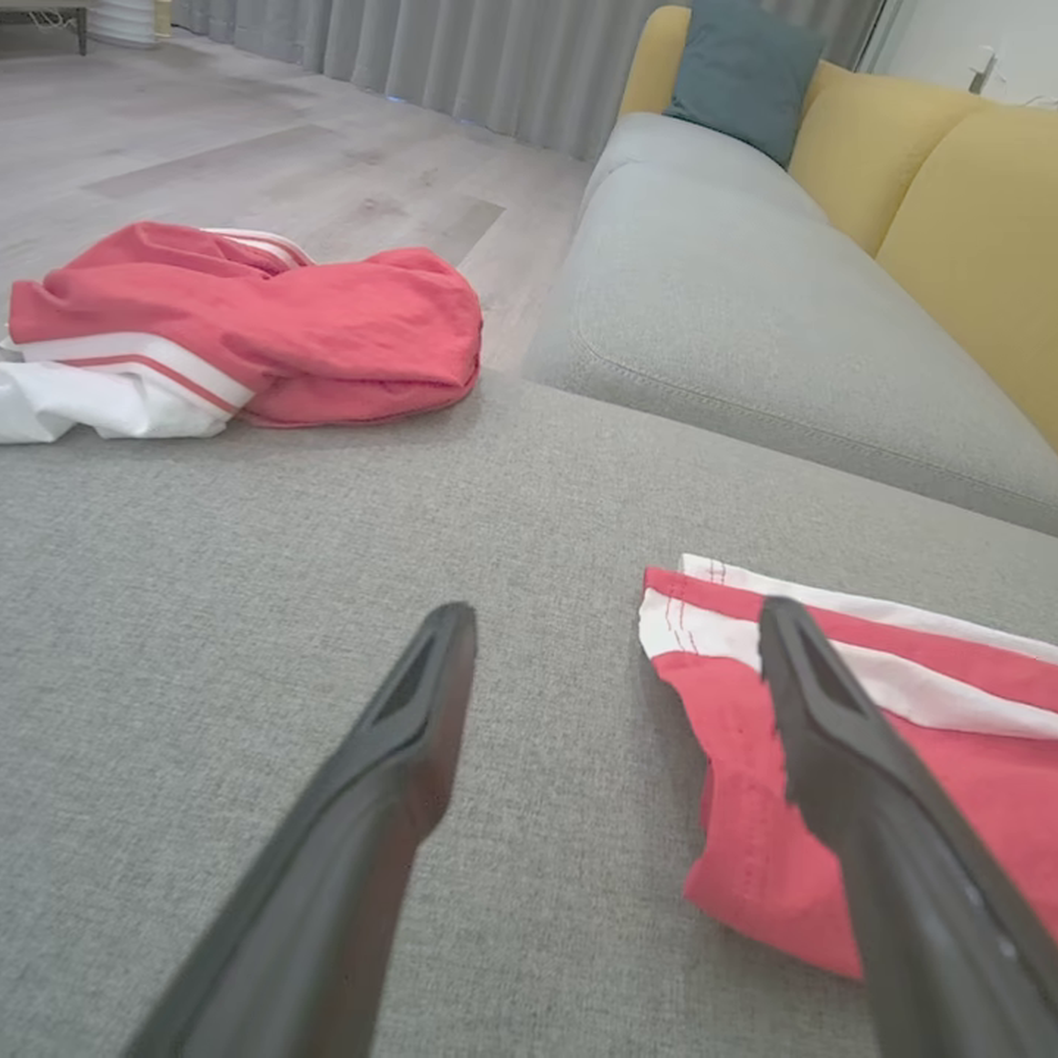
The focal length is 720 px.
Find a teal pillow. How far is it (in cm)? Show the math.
Position in the image: (747, 68)
Edge pixels: (682, 58), (805, 95)
Apparent size = sqrt((805 - 682)^2 + (95 - 58)^2) = 128 px
Physical size: about 43.1 cm
Distance = focal length * physical size / apparent size = 720 * 43.1 / 128 = 242.4 cm
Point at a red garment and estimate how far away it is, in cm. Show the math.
Position in the image: (341, 343)
Edge pixels: (10, 304), (480, 350)
Apparent size = sqrt((480 - 10)^2 + (350 - 304)^2) = 472 px
Physical size: about 20.8 cm
Distance = focal length * physical size / apparent size = 720 * 20.8 / 472 = 31.7 cm
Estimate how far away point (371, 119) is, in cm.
270.2
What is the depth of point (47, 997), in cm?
14.4
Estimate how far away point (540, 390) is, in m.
0.442
